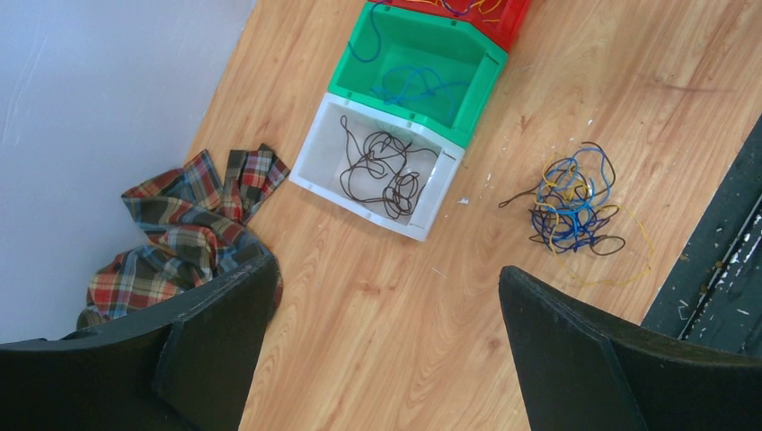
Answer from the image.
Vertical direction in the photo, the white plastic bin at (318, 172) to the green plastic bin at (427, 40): up.
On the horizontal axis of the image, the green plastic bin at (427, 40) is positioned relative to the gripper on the right.
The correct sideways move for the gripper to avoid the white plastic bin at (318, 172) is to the right.
